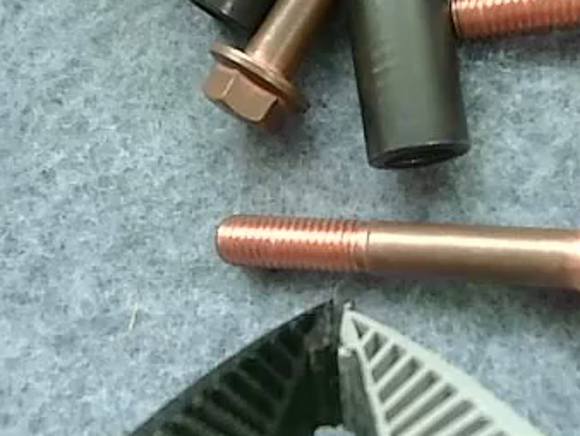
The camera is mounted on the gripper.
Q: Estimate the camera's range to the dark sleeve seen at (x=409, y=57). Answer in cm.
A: around 12.8 centimetres
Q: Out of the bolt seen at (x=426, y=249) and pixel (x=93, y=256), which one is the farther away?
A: pixel (x=93, y=256)
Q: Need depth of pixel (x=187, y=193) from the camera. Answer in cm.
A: around 15.5 centimetres
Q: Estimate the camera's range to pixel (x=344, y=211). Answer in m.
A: around 0.145 metres
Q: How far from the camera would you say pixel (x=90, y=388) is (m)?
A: around 0.158 metres
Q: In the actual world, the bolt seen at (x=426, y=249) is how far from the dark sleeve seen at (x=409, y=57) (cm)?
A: around 3.3 centimetres
